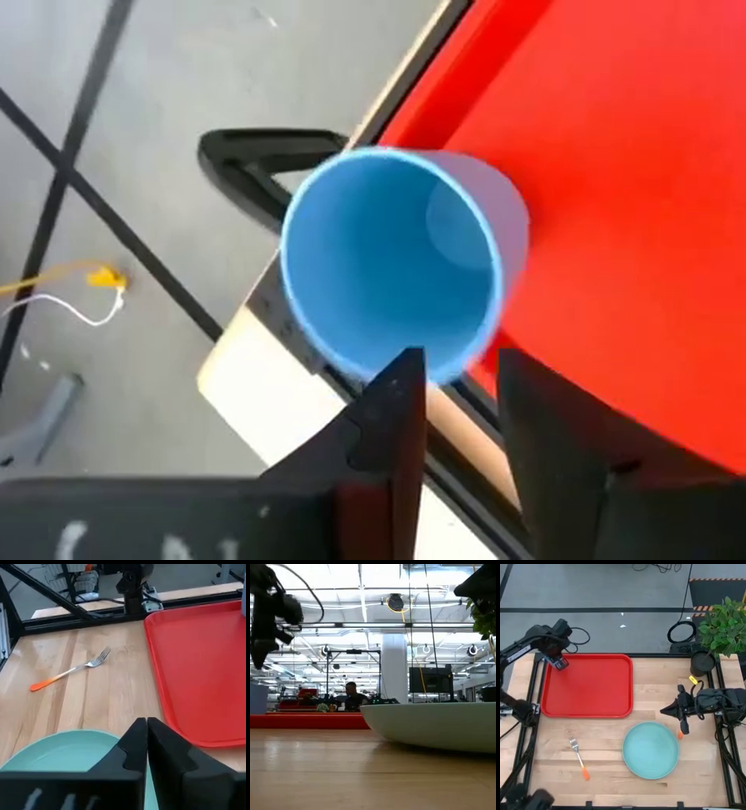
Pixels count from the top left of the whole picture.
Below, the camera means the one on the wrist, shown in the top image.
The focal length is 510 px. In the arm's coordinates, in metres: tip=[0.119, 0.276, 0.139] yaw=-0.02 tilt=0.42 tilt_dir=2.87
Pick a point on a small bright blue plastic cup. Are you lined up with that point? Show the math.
Small bright blue plastic cup: at (392, 260)
Going straight down, the gripper lands at: (561, 254)
Offset right in the picture ~ -0.074 m
Offset up in the picture ~ -0.002 m
Picture right, in the arm's axes = (cos(yaw), sin(yaw)) = (cos(-0.02), sin(-0.02)) = (1.000, -0.020)
Picture up, in the arm's axes = (-sin(yaw), cos(yaw)) = (0.020, 1.000)
Move = offset right * picture right + offset up * picture up = -0.074 * (1.000, -0.020) + (-0.002) * (0.020, 1.000) = (-0.074, -0.001) m
New position = tip + move = (0.119, 0.276) + (-0.074, -0.001) = (0.045, 0.275) m
Distance to move = sqrt((-0.074)**2 + (-0.001)**2) = 0.074 m
Lined up (within 0.02 m)? 0.074 >= 0.02, so no
